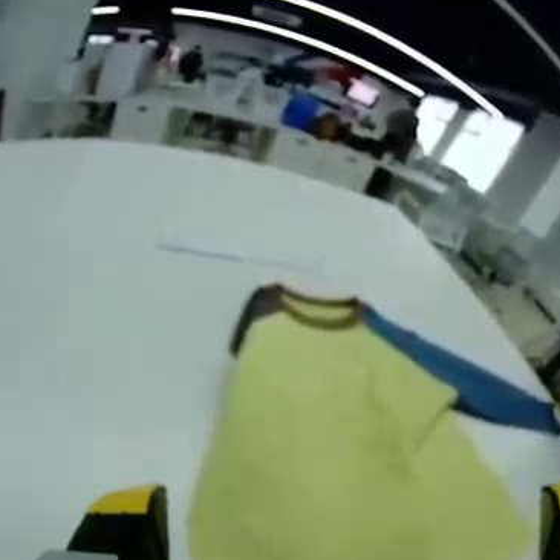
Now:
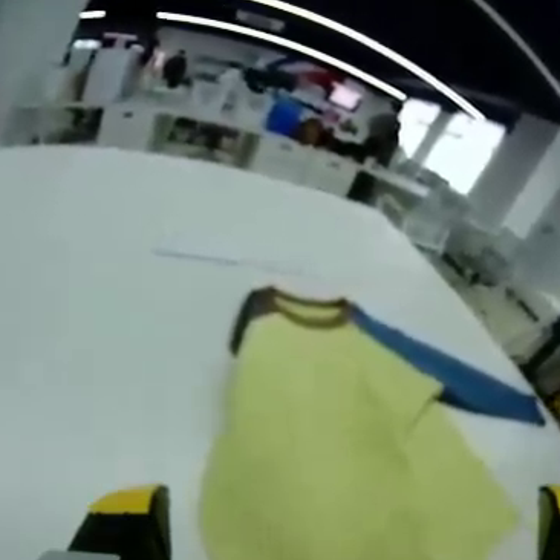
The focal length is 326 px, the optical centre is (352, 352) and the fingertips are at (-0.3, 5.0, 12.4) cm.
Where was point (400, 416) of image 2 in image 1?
[409, 424]
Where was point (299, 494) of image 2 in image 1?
[296, 507]
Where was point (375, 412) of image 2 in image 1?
[381, 417]
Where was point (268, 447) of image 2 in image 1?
[265, 456]
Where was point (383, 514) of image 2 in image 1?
[386, 526]
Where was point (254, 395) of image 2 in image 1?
[254, 397]
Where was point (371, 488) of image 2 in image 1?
[373, 502]
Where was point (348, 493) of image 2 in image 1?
[348, 507]
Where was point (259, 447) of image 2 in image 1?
[255, 456]
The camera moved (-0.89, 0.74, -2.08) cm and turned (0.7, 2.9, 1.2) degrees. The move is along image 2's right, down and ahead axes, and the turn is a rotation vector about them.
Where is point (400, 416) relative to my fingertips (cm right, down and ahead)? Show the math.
Same point in image 1: (409, 424)
Lens distortion: small
With the camera's turn undone = (409, 424) rotated by (-0.7, -2.9, -1.2) degrees = (394, 427)
Disparity in y = 427 − 416 = 11 px
Pixels from centre = 427 − 352 = 75 px
Depth = (focal length × move down − pixels from centre × move ahead) ÷ disparity = (326 × 0.74 − 75 × (-2.08)) ÷ 11 = (241.24 − (-156)) ÷ 11 = 397.24 ÷ 11 = 36.1 cm
Right of the camera ≈ 5.4 cm
Down from the camera ≈ 7.3 cm
Offset = (right, down, depth) − fingertips = (5.4, 7.3, 36.1) − (-0.3, 5.0, 12.4) = (5.7, 2.3, 23.7) cm
Between the fingers? no
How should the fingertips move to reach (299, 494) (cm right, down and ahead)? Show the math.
Same point in image 1: (296, 507)
Lens distortion: too large to triangulate
Depth ≈ 25.4 cm
Right of the camera ≈ -4.5 cm
Down from the camera ≈ 12.0 cm
Offset = (right, down, depth) − fingertips = (-4.5, 12.0, 25.4) − (-0.3, 5.0, 12.4) = (-4.2, 7.0, 13.0) cm
Between the fingers? no
